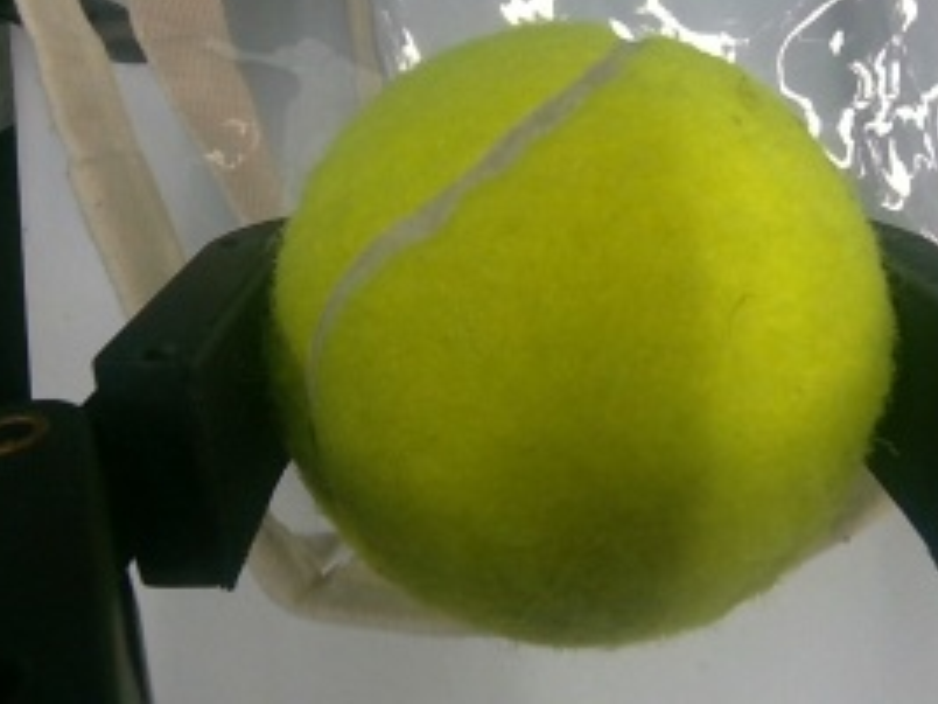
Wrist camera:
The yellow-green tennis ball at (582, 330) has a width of 2.6 inches.
